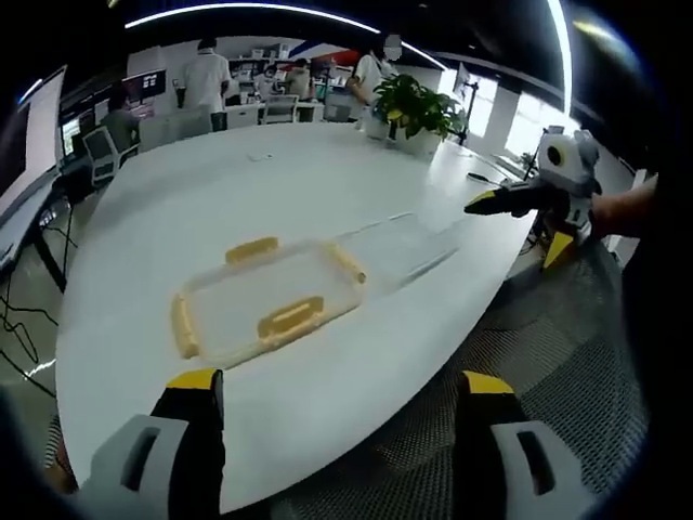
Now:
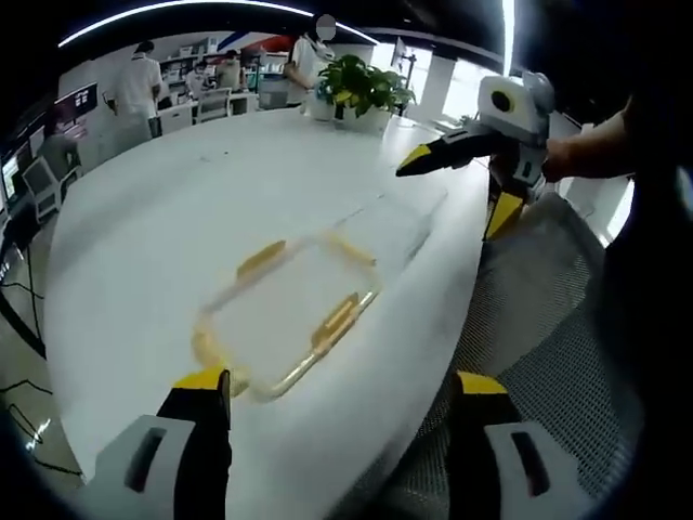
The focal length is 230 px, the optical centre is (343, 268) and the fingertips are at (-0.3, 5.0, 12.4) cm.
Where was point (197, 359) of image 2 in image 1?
[171, 318]
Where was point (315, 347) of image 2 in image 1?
[262, 337]
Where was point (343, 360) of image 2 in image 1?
[290, 358]
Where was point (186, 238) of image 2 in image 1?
[205, 224]
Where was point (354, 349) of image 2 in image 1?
[305, 352]
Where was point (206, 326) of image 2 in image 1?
[188, 296]
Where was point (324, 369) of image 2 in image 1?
[271, 360]
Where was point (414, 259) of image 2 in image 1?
[410, 283]
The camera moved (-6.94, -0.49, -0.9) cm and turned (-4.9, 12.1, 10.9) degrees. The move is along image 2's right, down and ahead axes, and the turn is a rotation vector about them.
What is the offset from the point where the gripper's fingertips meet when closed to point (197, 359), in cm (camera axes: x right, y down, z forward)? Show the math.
In image 1: (171, 318)
Lens distortion: too large to triangulate
Depth ≈ 15.7 cm
Right of the camera ≈ -12.5 cm
Down from the camera ≈ 7.7 cm
Offset = (right, down, depth) - fingertips = (-12.5, 7.7, 15.7) - (-0.3, 5.0, 12.4) = (-12.2, 2.7, 3.3) cm
If I closed now, would that point be between the fingertips? no
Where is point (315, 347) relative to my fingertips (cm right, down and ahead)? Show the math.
In image 1: (262, 337)
Lens distortion: small
Corrected for the turn = (262, 337) rotated by (4.9, -12.1, -10.9) degrees = (220, 341)
Disparity in x = 220 - 315 = -95 px
Pixels from centre = 220 - 343 = -123 px
Depth = (focal length · move right - pixels from centre · move ahead) / disparity = (230 · (-6.94) - (-123) · (-0.9)) / (-95) = (-1596.2 - 110.7) / (-95) = -1706.9 / (-95) = 18.0 cm
Right of the camera ≈ -2.3 cm
Down from the camera ≈ 6.4 cm
Offset = (right, down, depth) - fingertips = (-2.3, 6.4, 18.0) - (-0.3, 5.0, 12.4) = (-2.0, 1.4, 5.6) cm
If I closed now, would that point be between the fingertips? no
